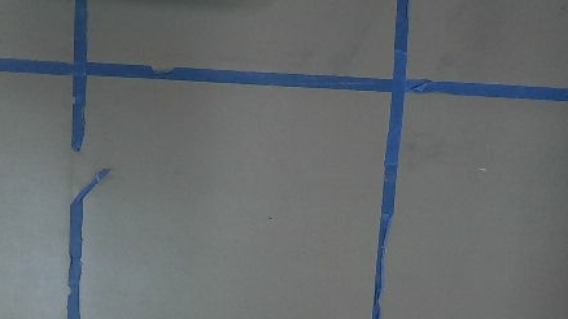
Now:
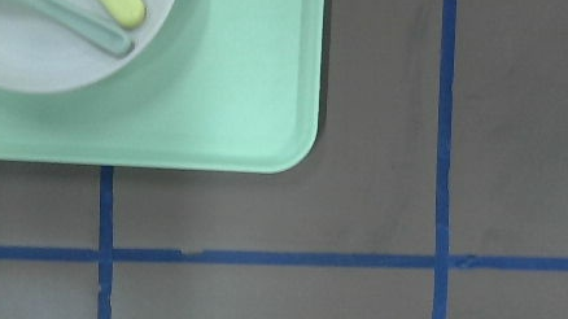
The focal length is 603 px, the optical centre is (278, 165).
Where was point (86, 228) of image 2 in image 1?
[61, 42]
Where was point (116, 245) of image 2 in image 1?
[89, 60]
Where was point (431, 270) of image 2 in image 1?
[388, 93]
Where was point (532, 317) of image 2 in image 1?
[480, 141]
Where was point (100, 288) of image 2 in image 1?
[74, 100]
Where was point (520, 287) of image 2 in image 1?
[471, 112]
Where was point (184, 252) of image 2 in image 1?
[155, 68]
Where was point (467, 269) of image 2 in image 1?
[422, 93]
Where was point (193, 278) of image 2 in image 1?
[164, 93]
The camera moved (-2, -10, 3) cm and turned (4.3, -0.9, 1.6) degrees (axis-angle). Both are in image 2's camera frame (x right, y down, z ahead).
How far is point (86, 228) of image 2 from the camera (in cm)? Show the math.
Match in image 1: (61, 42)
Lens distortion: small
Corrected for the turn = (61, 42) rotated by (-4.3, 0.9, -1.6) degrees = (71, 95)
Disparity in y = 95 − 228 = -133 px
Pixels from centre = 95 − 165 = -70 px
Depth = (focal length × move down − pixels from centre × move ahead) ÷ disparity = (603 × (-10) − (-70) × 3) ÷ (-133) = (-6030 − (-210)) ÷ (-133) = -5820 ÷ (-133) = 43.8 cm
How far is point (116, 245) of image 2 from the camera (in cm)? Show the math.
Match in image 1: (89, 60)
Lens distortion: small
Corrected for the turn = (89, 60) rotated by (-4.3, 0.9, -1.6) degrees = (99, 112)
Disparity in y = 112 − 245 = -133 px
Pixels from centre = 112 − 165 = -53 px
Depth = (focal length × move down − pixels from centre × move ahead) ÷ disparity = (603 × (-10) − (-53) × 3) ÷ (-133) = (-6030 − (-159)) ÷ (-133) = -5871 ÷ (-133) = 44.1 cm
